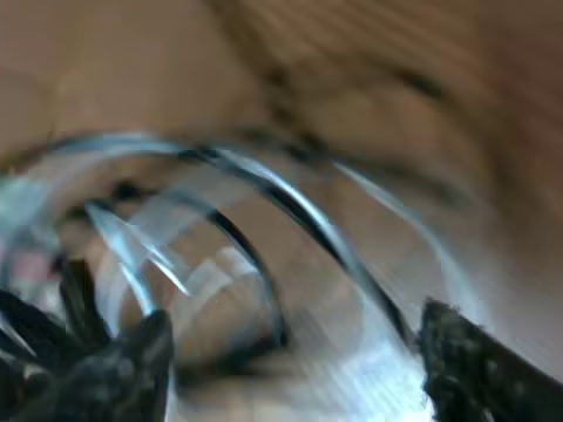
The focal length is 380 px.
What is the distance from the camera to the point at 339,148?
262 millimetres

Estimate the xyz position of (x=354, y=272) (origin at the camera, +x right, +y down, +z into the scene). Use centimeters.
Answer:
(4.7, 3.9, 24.3)

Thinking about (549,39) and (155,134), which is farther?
(155,134)

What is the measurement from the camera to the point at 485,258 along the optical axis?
0.190m

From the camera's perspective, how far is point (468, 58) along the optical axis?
0.206m

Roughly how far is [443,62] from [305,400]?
0.761 feet

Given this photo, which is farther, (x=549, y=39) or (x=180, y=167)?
(x=180, y=167)

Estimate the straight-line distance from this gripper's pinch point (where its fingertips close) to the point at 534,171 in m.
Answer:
0.155

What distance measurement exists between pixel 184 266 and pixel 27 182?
0.655 metres

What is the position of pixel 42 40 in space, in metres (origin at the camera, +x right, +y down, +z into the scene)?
(-0.439, -0.314, 0.699)

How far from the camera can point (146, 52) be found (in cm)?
50.5

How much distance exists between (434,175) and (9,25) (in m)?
0.779

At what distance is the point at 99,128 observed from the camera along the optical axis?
0.592 meters

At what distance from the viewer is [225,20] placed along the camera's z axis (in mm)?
380

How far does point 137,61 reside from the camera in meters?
0.520

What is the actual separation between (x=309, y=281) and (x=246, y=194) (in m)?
0.099

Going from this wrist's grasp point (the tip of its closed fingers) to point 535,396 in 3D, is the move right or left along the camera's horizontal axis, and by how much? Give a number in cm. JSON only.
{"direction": "right", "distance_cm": 3.6}

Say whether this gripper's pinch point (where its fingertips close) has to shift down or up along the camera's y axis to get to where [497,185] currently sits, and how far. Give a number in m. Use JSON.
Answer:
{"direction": "up", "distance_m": 0.047}

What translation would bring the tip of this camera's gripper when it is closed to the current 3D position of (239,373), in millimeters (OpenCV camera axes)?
(-35, 97, 213)

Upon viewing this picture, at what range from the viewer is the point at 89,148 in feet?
2.012

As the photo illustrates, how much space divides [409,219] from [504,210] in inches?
1.98

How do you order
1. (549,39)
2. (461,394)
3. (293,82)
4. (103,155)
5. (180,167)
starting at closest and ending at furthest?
(461,394)
(549,39)
(293,82)
(180,167)
(103,155)

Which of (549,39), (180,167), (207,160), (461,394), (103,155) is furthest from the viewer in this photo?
(103,155)

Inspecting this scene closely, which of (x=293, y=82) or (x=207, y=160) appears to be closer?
(x=293, y=82)

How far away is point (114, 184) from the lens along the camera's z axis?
528 millimetres

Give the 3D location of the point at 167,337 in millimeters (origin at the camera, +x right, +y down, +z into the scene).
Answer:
(-29, 31, 95)

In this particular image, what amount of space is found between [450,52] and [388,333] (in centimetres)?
16.6
